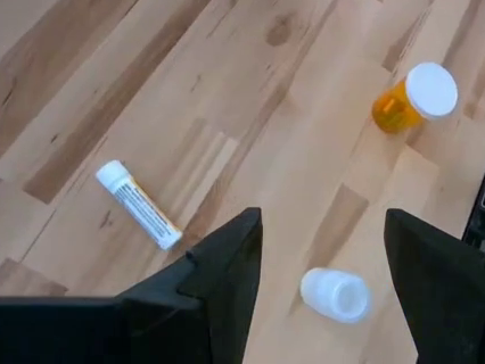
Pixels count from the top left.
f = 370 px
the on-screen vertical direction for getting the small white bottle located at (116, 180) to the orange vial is up
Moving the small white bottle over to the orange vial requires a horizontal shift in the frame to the right.
